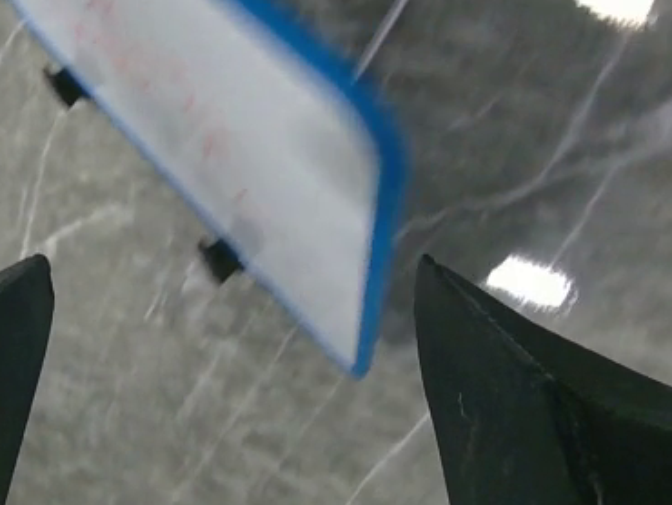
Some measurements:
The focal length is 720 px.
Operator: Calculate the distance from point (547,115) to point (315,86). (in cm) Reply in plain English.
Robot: That's roughly 16.3 cm.
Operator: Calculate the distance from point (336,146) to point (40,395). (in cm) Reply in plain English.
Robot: That's roughly 45.2 cm.
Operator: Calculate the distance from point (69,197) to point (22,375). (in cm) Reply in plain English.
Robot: That's roughly 35.0 cm.
